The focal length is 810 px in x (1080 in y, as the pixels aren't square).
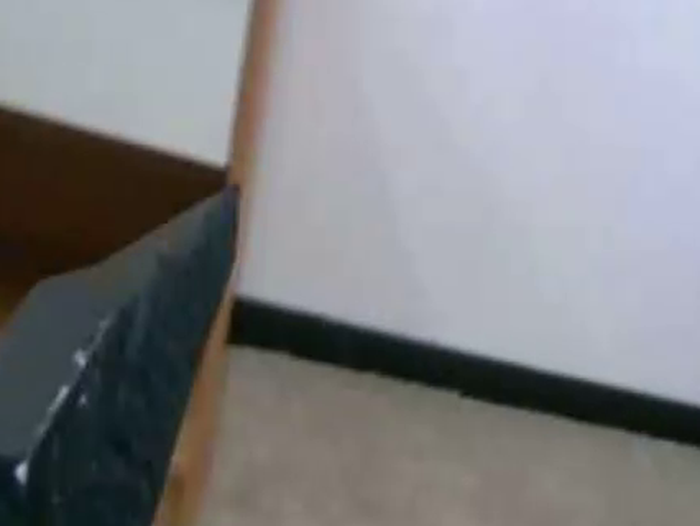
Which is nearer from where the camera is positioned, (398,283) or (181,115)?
(181,115)

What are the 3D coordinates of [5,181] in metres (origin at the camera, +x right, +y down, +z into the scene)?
(-0.377, -0.069, 0.968)

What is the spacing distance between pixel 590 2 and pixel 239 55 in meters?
0.51

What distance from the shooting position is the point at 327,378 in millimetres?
1027

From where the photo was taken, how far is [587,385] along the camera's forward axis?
1.08 metres

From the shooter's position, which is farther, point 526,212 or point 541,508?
point 526,212

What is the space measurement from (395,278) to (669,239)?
0.38 meters

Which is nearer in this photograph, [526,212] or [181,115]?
[181,115]

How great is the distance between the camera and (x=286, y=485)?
0.85 m

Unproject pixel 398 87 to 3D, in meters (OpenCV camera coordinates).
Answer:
(0.063, -0.161, 0.985)

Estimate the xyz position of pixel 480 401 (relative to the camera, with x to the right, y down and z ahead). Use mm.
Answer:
(179, 140, 1071)

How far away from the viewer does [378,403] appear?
1.01m

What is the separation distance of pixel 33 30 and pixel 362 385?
0.53 metres

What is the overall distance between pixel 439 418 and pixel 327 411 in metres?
0.14

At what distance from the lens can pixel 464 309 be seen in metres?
1.06

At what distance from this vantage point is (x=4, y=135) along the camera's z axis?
0.95 meters

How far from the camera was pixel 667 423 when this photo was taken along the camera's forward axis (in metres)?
1.10

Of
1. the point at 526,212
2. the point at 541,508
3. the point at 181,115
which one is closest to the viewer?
the point at 181,115

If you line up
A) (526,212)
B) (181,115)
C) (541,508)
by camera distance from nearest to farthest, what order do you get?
(181,115) < (541,508) < (526,212)

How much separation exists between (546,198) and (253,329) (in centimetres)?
39.4

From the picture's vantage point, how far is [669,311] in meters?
1.06

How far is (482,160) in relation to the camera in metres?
1.01

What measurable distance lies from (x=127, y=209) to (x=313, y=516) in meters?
0.36
